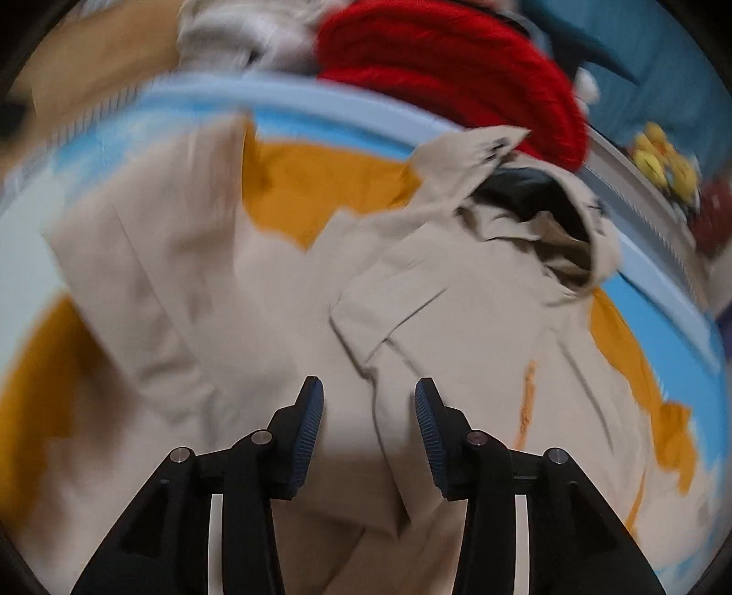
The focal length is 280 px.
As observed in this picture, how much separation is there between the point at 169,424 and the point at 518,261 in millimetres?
304

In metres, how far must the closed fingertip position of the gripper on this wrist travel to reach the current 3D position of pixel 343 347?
0.040

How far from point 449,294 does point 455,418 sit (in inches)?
4.46

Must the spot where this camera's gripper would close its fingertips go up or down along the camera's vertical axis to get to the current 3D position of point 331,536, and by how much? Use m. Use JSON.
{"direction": "down", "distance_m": 0.078}

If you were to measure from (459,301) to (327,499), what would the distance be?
0.150 metres

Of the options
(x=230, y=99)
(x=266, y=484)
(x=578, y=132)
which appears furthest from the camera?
(x=230, y=99)

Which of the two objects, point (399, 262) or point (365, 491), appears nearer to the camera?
point (365, 491)

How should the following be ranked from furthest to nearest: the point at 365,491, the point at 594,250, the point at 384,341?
the point at 594,250 > the point at 384,341 > the point at 365,491

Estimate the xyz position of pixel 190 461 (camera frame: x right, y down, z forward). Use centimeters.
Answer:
(-5.2, 4.5, 6.3)

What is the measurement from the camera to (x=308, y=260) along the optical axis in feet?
0.619

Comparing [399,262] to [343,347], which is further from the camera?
[399,262]

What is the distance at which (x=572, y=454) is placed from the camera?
0.501ft

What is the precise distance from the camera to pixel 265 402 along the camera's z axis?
142mm

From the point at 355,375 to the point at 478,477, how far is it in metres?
0.101

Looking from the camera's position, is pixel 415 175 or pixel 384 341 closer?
pixel 384 341

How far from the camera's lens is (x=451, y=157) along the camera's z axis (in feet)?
0.731

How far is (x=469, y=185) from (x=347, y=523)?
0.271 m

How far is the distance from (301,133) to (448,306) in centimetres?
32.8

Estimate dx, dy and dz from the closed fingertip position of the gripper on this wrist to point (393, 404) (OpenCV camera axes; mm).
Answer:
(13, 13, 13)

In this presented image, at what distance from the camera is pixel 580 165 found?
0.363 metres

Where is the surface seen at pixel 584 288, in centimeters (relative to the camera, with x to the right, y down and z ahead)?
(20.8, -2.1, 21.0)

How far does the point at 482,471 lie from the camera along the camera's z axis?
62mm

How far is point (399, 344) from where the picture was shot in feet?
0.529

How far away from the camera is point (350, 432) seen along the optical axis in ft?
0.455

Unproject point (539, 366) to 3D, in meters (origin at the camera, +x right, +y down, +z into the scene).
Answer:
(0.135, 0.044, 0.190)

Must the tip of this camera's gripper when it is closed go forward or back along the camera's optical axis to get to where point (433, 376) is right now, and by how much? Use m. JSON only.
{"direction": "forward", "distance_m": 0.030}

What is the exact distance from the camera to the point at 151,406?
0.119 meters
